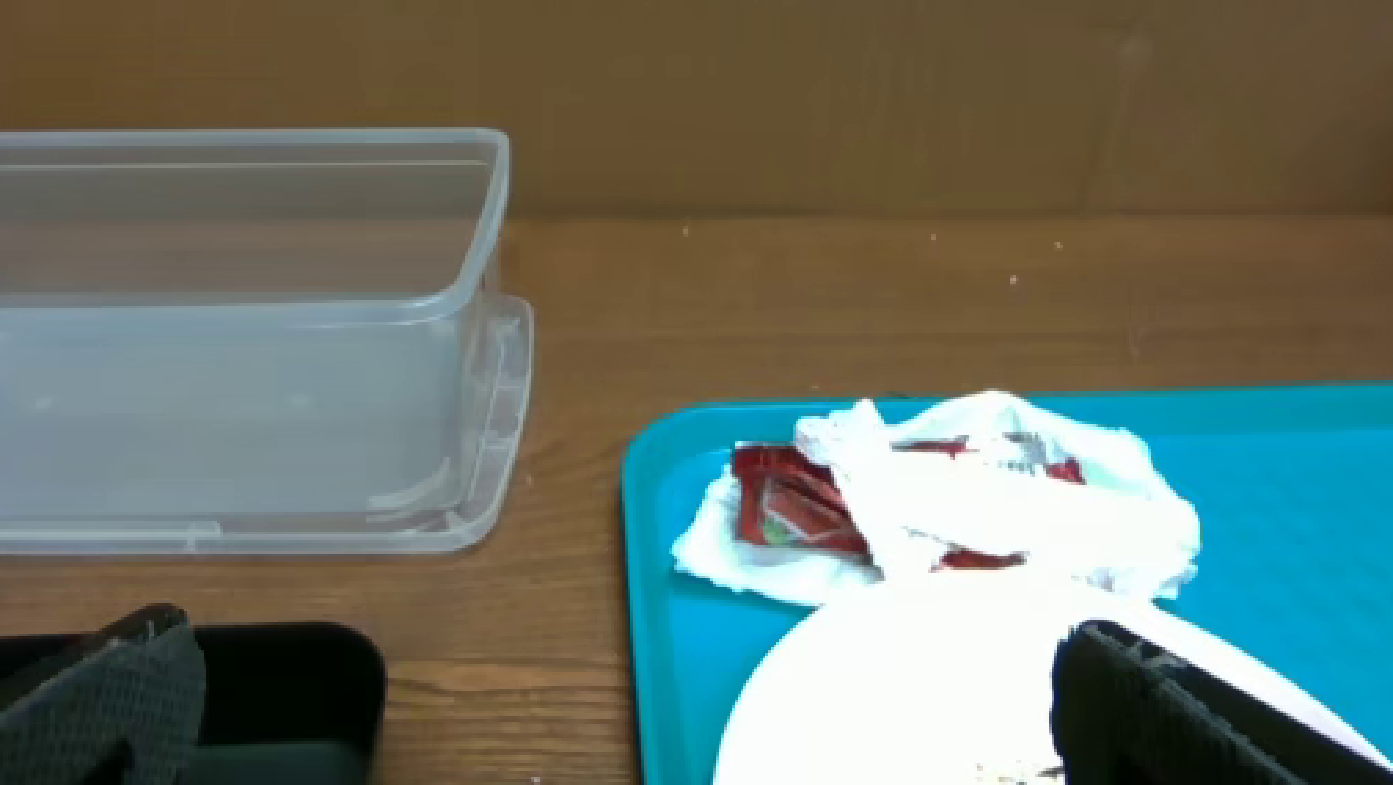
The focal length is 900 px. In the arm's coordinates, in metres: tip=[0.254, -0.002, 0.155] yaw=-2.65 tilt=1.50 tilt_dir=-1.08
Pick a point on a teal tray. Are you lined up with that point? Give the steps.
Teal tray: at (1355, 510)
Going straight down, the gripper lands: below the picture
Error right in the picture ≈ 0.293 m
Error up in the picture ≈ 0.208 m
Picture right, in the arm's axes = (cos(yaw), sin(yaw)) = (cos(-2.65), sin(-2.65)) = (-0.882, -0.472)
Picture up, in the arm's axes = (-sin(yaw), cos(yaw)) = (0.472, -0.882)
Move = error right * picture right + error up * picture up = 0.293 * (-0.882, -0.472) + 0.208 * (0.472, -0.882) = (-0.160, -0.322) m
Goal = tip + move = (0.254, -0.002) + (-0.160, -0.322) = (0.094, -0.324) m
Distance to move = sqrt((-0.160)^2 + (-0.322)^2) = 0.360 m
Lined up (within 0.02 m)? 0.360 >= 0.02, so no
